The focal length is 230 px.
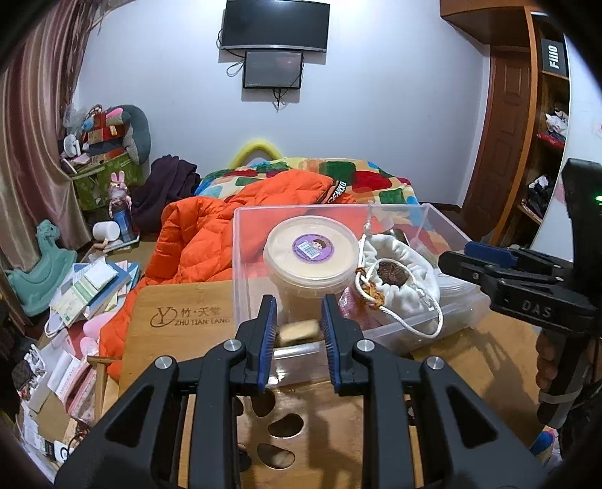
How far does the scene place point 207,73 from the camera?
3.936 ft

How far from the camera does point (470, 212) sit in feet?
6.378

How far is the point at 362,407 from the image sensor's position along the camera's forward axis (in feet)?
0.476

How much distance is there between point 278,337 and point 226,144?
1.703m

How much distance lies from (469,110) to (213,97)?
2.294m

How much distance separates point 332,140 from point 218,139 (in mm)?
864

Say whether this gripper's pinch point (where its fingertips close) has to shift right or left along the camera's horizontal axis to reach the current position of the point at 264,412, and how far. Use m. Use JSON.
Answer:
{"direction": "left", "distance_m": 0.028}

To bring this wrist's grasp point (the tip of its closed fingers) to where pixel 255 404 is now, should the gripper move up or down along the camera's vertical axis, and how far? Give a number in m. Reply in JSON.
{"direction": "down", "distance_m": 0.089}

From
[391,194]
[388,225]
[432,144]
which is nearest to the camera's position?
[388,225]

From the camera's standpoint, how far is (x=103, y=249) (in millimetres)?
681

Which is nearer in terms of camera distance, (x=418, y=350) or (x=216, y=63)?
(x=418, y=350)

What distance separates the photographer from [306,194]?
0.374 m

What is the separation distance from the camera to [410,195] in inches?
29.43

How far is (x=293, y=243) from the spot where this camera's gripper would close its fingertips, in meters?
0.045

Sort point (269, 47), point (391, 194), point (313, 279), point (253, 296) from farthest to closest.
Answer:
1. point (269, 47)
2. point (391, 194)
3. point (253, 296)
4. point (313, 279)

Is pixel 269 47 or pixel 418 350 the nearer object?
pixel 418 350

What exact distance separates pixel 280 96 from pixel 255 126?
0.285 m

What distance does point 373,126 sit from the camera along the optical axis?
63.80 inches

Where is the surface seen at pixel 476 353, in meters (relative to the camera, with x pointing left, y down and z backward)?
(-0.194, 0.123, -0.179)

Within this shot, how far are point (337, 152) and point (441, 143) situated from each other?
1053mm

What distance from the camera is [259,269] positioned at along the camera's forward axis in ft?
0.851

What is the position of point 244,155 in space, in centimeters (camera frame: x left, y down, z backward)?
(42.3, -64.9, -159.9)

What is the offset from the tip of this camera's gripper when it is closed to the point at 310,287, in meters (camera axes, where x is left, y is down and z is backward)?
(-0.006, -0.008, -0.006)

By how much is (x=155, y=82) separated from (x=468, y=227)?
119.32 inches

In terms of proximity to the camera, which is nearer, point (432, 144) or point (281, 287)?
point (281, 287)

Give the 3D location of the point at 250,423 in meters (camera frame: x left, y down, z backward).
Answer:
(0.038, 0.134, -0.130)

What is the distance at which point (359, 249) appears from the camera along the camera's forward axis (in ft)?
0.525
